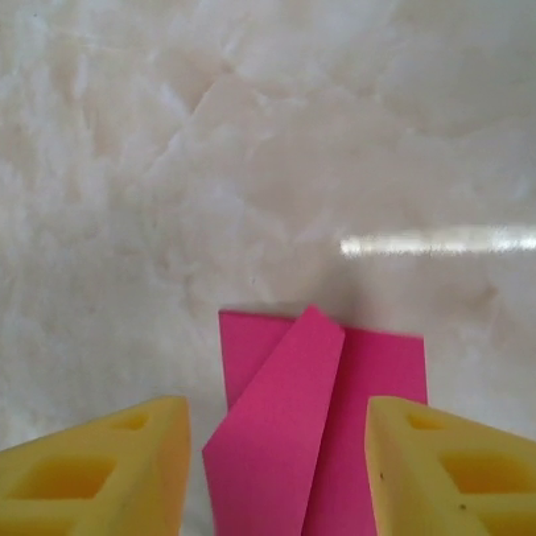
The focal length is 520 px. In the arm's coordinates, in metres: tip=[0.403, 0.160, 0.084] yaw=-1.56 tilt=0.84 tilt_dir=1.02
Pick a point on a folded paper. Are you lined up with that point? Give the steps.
Folded paper: pixel (309, 432)
Spot straight below the gripper: (462, 337)
Offset right in the picture ≈ -0.054 m
Offset up in the picture ≈ -0.043 m
Picture right, in the arm's axes = (cos(yaw), sin(yaw)) = (cos(-1.56), sin(-1.56)) = (0.011, -1.000)
Picture up, in the arm's axes = (-sin(yaw), cos(yaw)) = (1.000, 0.011)
Move = offset right · picture right + offset up · picture up = -0.054 · (0.011, -1.000) + (-0.043) · (1.000, 0.011) = (-0.044, 0.054) m
Goal = tip + move = (0.403, 0.160) + (-0.044, 0.054) = (0.359, 0.214) m
Length of the move = √((-0.044)² + 0.054²) = 0.070 m
Lined up (within 0.02 m)? 0.070 ≥ 0.02, so no
